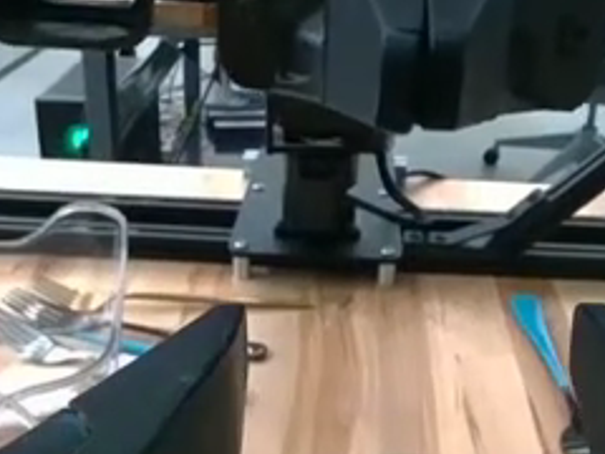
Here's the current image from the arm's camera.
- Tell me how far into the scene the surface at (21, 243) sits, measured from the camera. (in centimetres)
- I'd estimate 62.9 centimetres.
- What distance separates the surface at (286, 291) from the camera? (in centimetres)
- 59.2 centimetres.
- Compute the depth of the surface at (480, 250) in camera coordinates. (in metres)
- About 0.612 metres from the camera.
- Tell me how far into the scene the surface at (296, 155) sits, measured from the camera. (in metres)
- Around 0.607 metres.
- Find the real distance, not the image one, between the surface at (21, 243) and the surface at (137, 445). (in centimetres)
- roughly 59.6 centimetres
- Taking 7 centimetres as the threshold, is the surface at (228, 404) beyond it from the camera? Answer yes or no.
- Yes.
